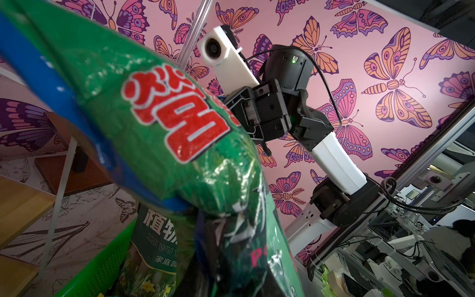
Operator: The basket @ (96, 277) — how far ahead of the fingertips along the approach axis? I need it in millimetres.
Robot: 114 mm.
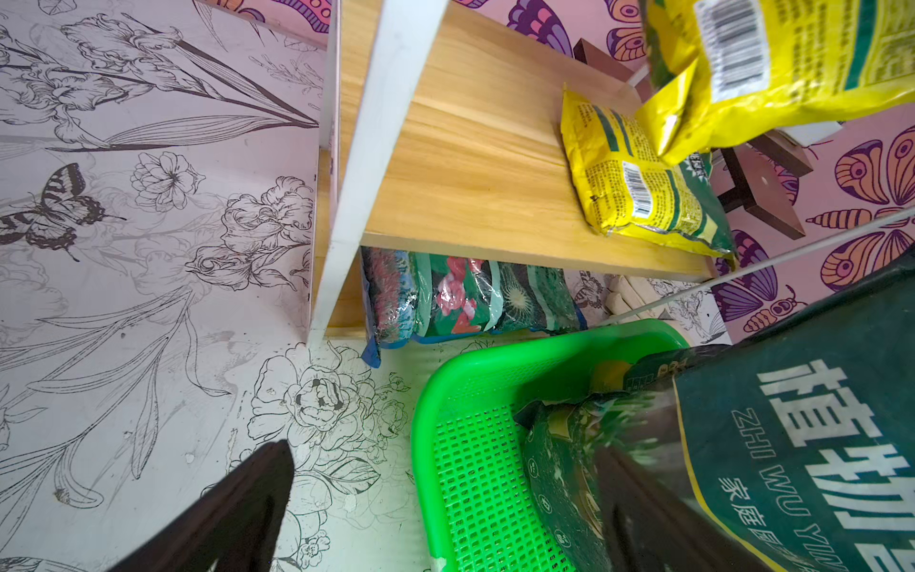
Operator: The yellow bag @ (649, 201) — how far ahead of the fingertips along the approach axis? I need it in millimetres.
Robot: 136 mm.
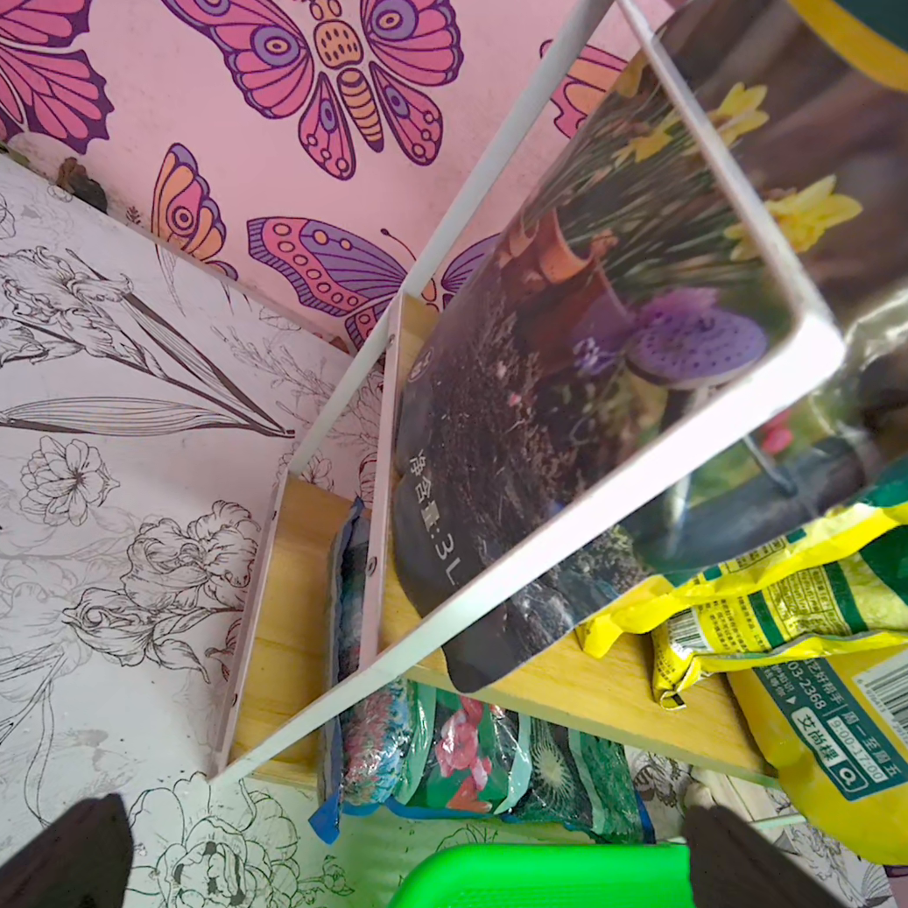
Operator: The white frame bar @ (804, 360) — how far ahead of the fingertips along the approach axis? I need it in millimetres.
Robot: 40 mm.
